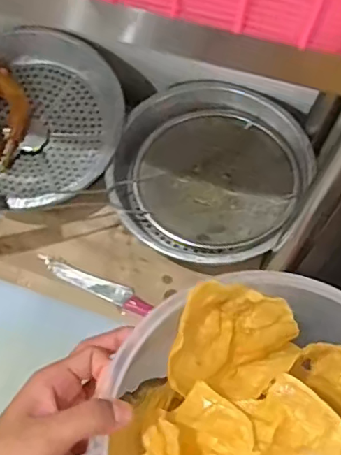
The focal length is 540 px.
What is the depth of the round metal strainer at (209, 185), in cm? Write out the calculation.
Edges: (105, 173), (315, 173)
Real span ≈ 28.1 cm
Span in pixels = 315 - 105 = 210 px
Distance from the camera = focal length · real span / span in pixels = 540 · 28.1 / 210 = 72.3 cm
